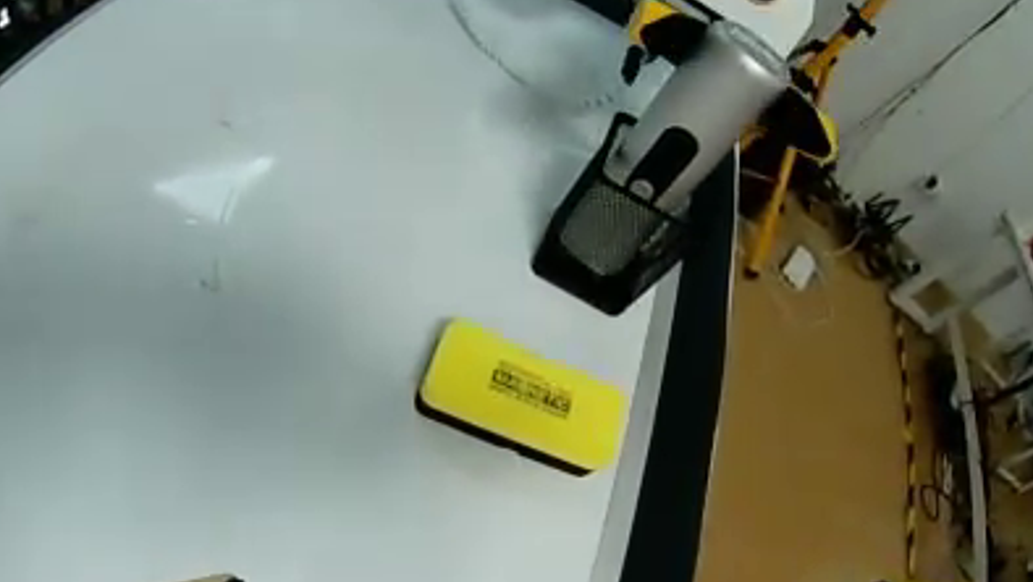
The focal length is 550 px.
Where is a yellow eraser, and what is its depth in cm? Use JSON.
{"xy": [488, 389], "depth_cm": 28.7}
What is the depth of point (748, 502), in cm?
138.1
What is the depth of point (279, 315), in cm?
27.6
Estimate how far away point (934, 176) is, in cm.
221.4
